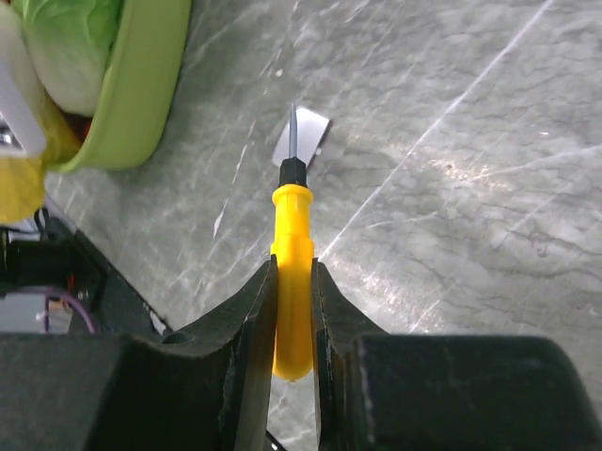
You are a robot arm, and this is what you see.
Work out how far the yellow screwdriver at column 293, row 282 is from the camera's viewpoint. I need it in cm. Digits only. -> 14.1
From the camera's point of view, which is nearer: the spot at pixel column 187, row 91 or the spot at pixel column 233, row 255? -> spot at pixel column 233, row 255
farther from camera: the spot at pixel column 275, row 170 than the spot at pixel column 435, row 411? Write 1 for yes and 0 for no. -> 1
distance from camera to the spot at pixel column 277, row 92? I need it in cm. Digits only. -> 30.4
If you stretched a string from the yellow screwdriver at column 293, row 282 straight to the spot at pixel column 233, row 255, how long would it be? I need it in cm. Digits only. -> 18.2
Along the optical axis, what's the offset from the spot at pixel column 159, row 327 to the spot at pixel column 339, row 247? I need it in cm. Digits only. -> -11.3
